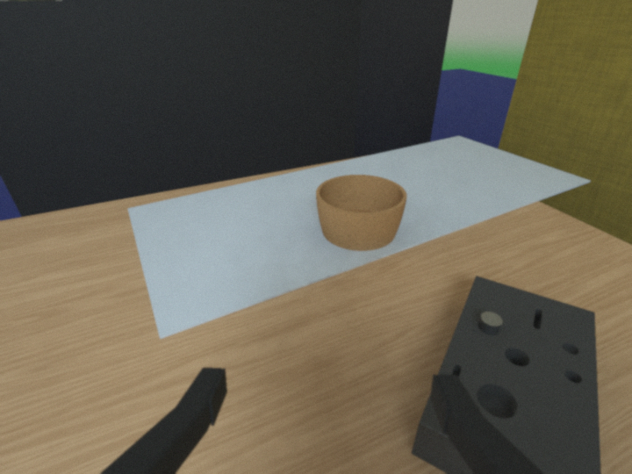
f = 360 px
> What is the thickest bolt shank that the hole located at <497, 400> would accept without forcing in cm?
2.3 cm.
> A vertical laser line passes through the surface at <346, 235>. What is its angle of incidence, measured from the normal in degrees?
80°.
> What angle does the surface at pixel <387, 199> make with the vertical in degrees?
8°.
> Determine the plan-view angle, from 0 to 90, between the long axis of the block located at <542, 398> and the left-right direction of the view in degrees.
58°.
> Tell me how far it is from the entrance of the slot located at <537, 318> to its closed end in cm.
0.9 cm.
